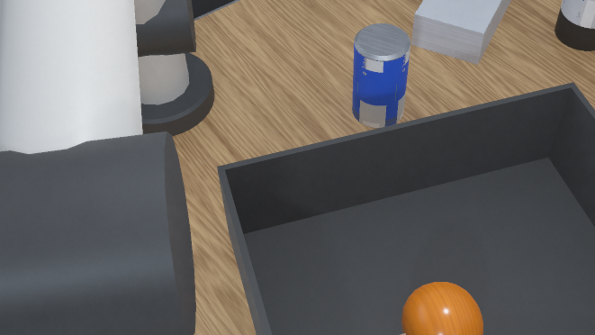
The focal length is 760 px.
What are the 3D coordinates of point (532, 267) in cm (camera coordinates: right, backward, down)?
(25.2, -81.7, 10.8)

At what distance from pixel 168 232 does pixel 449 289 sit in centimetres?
43.9

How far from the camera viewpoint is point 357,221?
0.864 m

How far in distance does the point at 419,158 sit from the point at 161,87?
0.326 m

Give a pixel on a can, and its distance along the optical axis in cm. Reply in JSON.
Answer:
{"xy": [380, 75], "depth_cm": 88.2}

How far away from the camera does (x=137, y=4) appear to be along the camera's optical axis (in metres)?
0.806

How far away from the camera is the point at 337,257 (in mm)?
834

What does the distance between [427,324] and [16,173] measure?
45.2 centimetres

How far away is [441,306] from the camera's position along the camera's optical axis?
701 millimetres

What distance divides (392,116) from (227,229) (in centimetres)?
25.1

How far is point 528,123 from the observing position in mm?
852

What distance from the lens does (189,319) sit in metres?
0.377

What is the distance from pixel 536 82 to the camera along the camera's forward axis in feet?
3.283

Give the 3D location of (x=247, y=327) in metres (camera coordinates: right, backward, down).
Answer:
(-0.051, -0.787, 0.165)

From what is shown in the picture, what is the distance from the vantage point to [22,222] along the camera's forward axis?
33.5 centimetres

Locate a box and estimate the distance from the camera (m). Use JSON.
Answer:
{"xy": [465, 4], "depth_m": 1.021}
